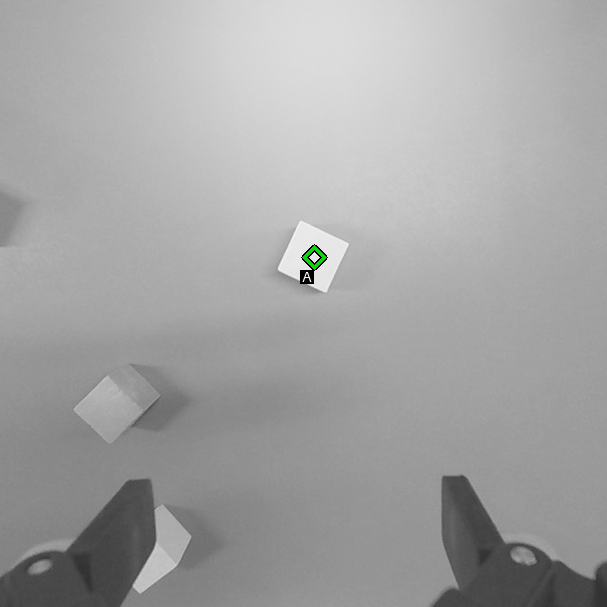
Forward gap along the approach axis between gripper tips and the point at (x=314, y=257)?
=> Roughly 387 mm.
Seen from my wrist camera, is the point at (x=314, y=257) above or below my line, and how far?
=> Up 68 mm.
